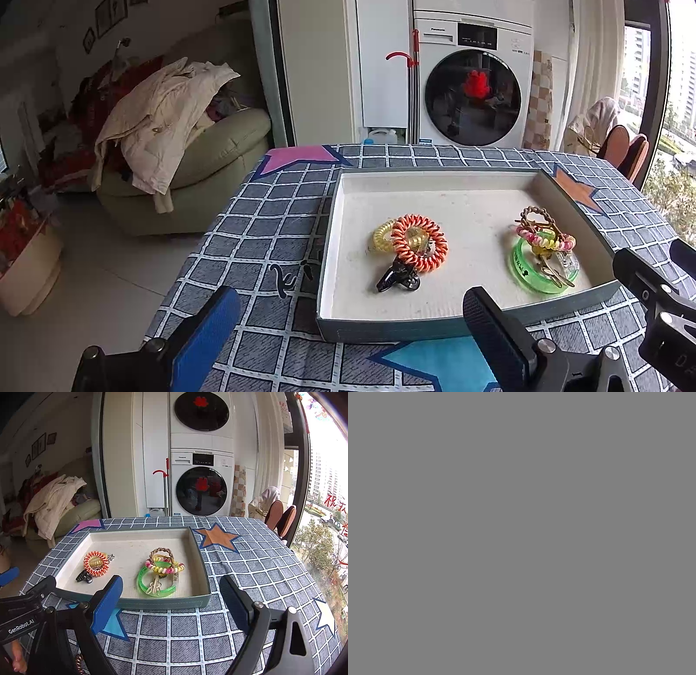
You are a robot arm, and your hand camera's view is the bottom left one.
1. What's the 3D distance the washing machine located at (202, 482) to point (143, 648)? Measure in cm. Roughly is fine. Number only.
127
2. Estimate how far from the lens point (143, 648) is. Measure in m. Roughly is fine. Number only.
0.13
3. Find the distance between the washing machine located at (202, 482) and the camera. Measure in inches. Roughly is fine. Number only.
47
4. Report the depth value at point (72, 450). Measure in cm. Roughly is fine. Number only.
143
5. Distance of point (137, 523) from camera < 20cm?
no
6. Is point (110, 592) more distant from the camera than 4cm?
yes
